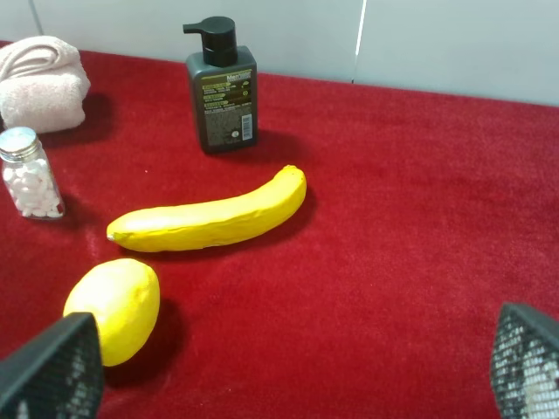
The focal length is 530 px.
| move to the bottle @ (222, 72) in tool frame | left by 45 mm; up by 2 mm; forward by 404 mm |
| sideways offset of the lemon @ (119, 290) from fingertips | left by 110 mm |
| the lemon @ (119, 290) forward separation from the gripper tips along the approach axis | 229 mm |
